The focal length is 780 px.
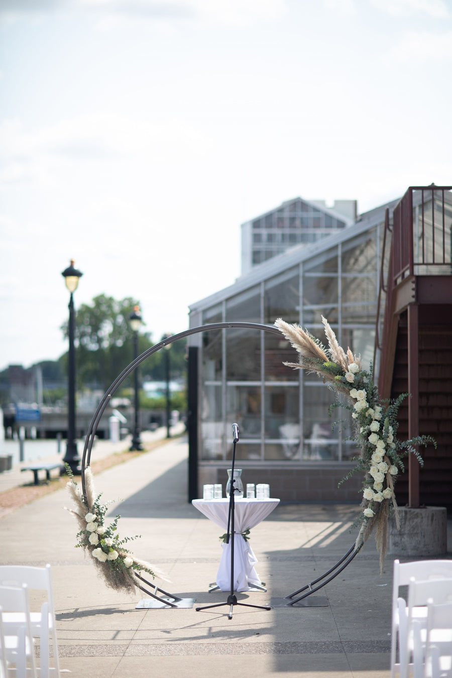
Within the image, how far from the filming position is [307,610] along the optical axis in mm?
7117

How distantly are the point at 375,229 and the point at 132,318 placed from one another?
1327 centimetres

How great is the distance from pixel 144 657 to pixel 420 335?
7.04 meters

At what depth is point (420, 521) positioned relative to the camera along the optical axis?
30.9ft

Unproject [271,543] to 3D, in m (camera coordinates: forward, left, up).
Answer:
(10.51, -0.62, -2.77)

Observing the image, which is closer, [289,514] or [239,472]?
[239,472]

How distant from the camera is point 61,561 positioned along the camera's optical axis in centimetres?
959

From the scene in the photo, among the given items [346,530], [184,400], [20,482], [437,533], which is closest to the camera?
[437,533]

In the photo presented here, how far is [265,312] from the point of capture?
14.3 metres

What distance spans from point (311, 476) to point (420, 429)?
2.91 m

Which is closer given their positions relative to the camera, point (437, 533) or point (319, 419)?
point (437, 533)

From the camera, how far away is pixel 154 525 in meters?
12.1

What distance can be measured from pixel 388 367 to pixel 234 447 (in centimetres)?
452

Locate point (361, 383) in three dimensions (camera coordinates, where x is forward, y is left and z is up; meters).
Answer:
(7.48, -1.31, -0.43)

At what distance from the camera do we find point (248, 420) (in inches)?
558

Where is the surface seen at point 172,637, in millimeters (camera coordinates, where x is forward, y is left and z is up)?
(6387, 441, -2460)

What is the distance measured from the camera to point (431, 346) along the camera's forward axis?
37.5 ft

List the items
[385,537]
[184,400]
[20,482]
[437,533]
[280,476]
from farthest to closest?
1. [184,400]
2. [20,482]
3. [280,476]
4. [437,533]
5. [385,537]

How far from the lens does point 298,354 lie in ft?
45.5

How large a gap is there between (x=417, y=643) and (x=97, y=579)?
481 centimetres

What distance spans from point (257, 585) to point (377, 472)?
5.95 feet

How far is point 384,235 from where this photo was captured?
37.0 feet

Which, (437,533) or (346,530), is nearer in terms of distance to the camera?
(437,533)
